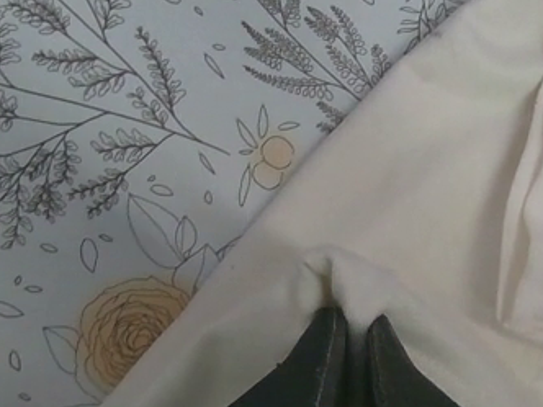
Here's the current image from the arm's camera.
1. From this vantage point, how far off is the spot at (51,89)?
The depth of the spot at (51,89) is 20.2 cm.
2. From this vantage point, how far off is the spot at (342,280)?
The depth of the spot at (342,280) is 14.5 cm.
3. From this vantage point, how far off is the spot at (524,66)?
The depth of the spot at (524,66) is 21.9 cm.
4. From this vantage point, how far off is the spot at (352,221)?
The depth of the spot at (352,221) is 20.3 cm.
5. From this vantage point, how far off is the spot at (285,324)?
The depth of the spot at (285,324) is 15.6 cm.
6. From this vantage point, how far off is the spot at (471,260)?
The depth of the spot at (471,260) is 20.7 cm.
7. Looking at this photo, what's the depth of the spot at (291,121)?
The spot at (291,121) has a depth from the camera of 21.0 cm.
